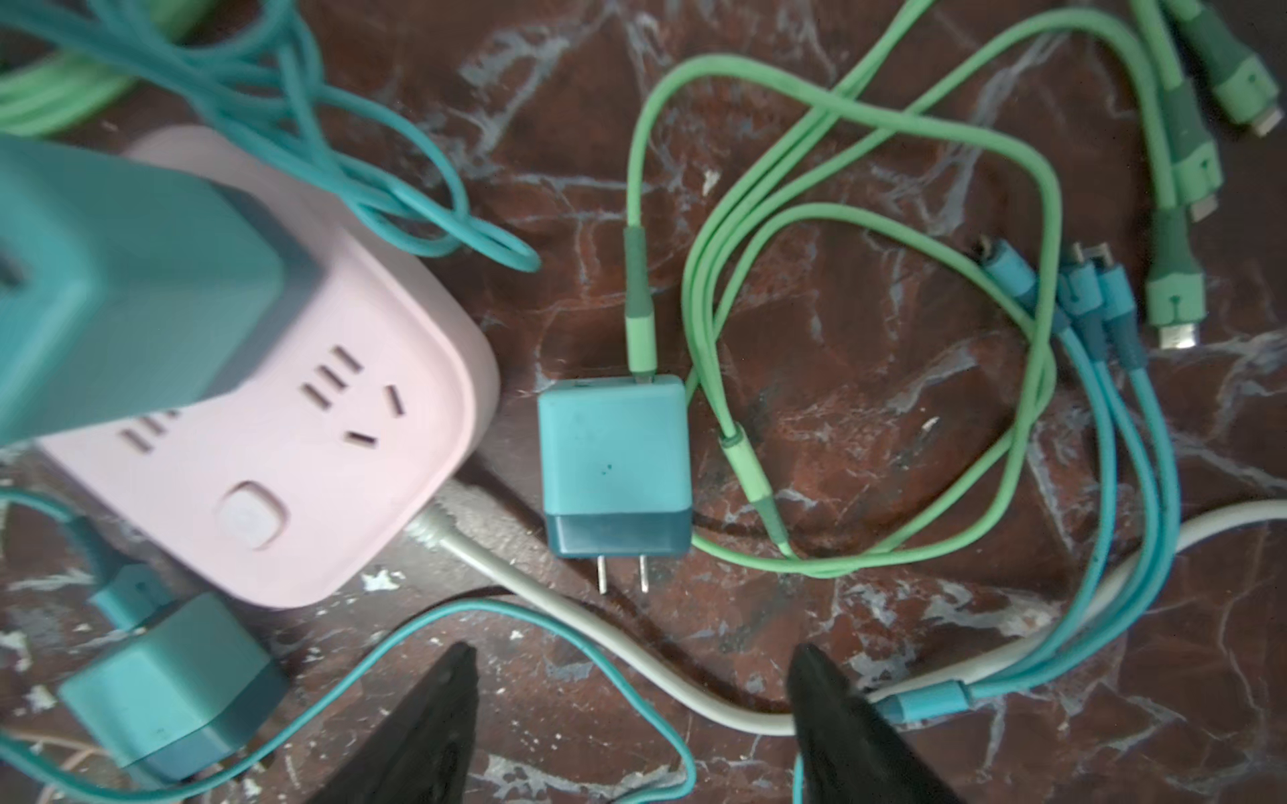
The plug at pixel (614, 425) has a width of 0.040 m.
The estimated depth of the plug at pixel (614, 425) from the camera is 0.120 m.
